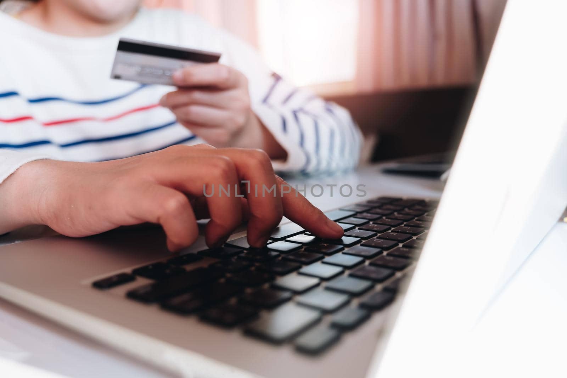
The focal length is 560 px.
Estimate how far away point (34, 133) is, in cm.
58.5
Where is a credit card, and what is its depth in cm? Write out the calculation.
Position in the image: (155, 60)
Edges: (113, 64), (219, 57)
Size in pixels = sqrt((219 - 113)**2 + (64 - 57)**2) = 106 px
Physical size ~ 9.0 cm
Distance = focal length * physical size / size in pixels = 560 * 9.0 / 106 = 47.5 cm
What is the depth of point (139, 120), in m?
0.693
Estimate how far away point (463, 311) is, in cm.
25.1
